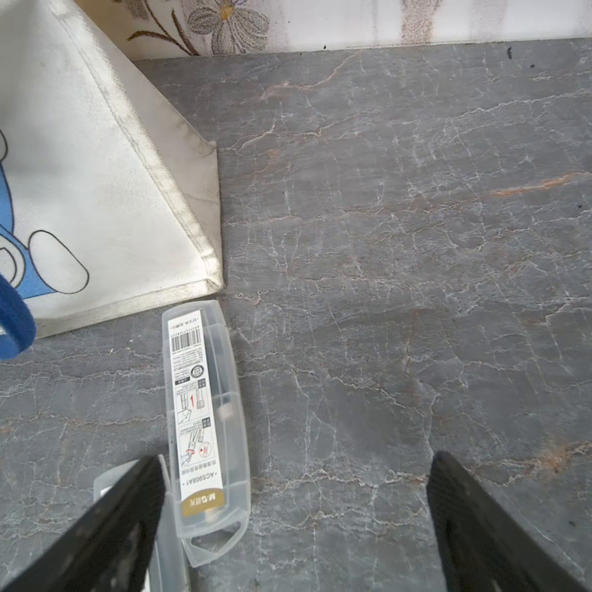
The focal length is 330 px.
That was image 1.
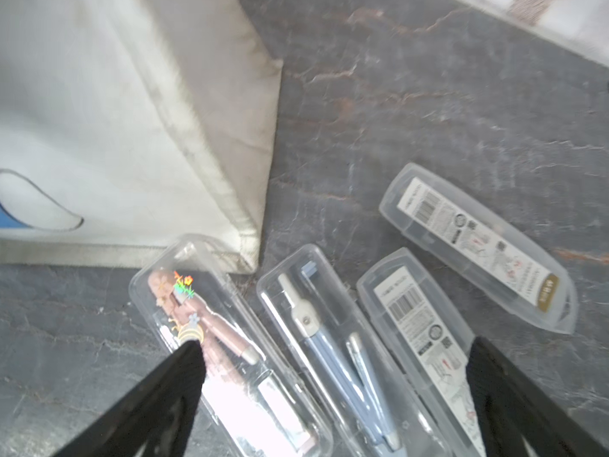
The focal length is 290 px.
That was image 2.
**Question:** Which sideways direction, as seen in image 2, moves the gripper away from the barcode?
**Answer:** left

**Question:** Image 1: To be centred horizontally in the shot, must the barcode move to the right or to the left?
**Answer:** right

